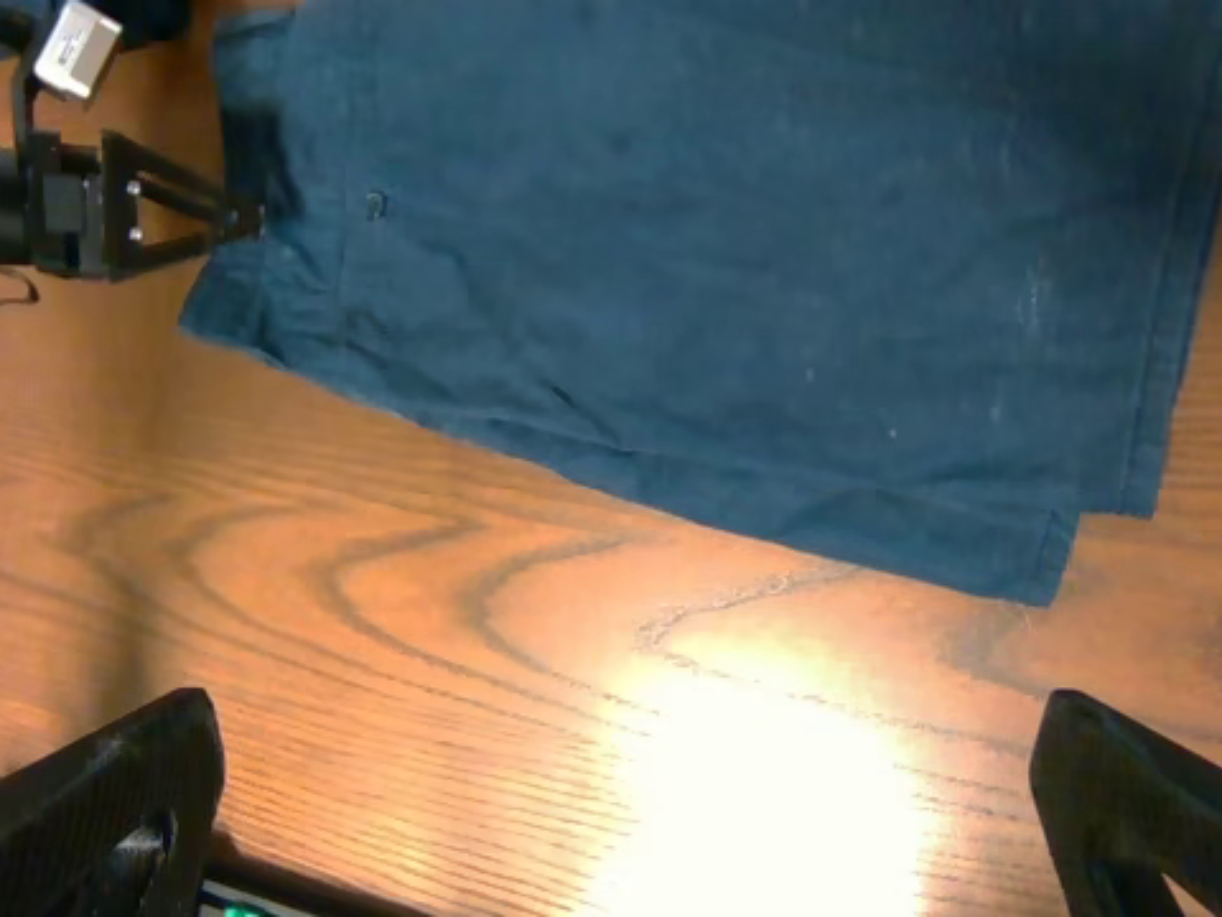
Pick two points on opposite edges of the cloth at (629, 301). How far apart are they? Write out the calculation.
Physical size: about 49.5 cm
Endpoints: (189, 301), (1195, 301)
Apparent size = 1195 - 189 = 1006 px
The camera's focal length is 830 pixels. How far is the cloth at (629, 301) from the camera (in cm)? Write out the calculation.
Depth = focal length * physical size / apparent size = 830 * 49.5 / 1006 = 40.8 cm
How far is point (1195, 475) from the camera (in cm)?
31.3
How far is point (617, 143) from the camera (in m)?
0.405
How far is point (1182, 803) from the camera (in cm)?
7.1
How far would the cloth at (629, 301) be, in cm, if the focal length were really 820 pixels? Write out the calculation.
Depth = focal length * physical size / apparent size = 820 * 49.5 / 1006 = 40.3 cm
